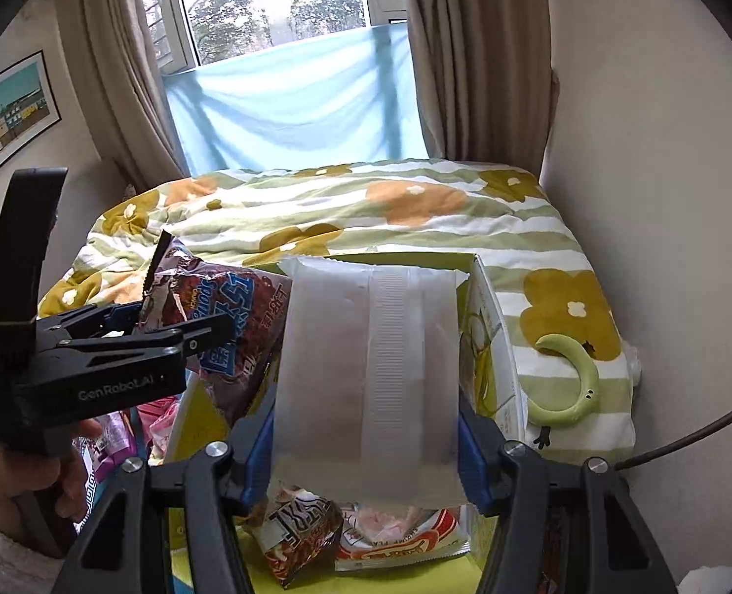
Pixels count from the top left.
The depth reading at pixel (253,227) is 0.84 m.
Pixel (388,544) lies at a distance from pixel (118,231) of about 1.30 m.
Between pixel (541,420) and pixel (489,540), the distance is 0.32 m.
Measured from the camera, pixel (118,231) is 0.87 m away.
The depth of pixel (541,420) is 0.39 m.
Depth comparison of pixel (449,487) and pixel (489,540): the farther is pixel (489,540).
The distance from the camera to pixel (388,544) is 0.16 m.
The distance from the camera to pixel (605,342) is 0.46 m.
